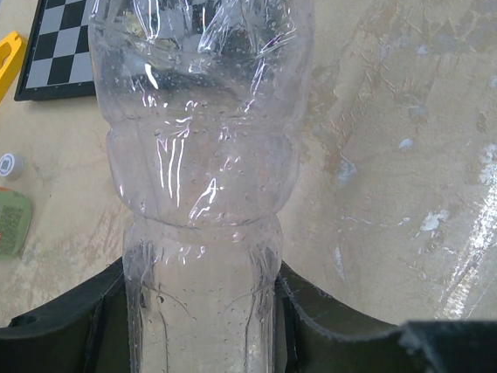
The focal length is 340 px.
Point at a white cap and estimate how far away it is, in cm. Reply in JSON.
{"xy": [10, 164], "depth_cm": 40.3}
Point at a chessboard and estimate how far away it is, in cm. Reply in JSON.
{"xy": [57, 71], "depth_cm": 39.0}
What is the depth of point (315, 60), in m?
0.293
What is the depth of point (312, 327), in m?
0.064
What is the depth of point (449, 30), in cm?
25.6
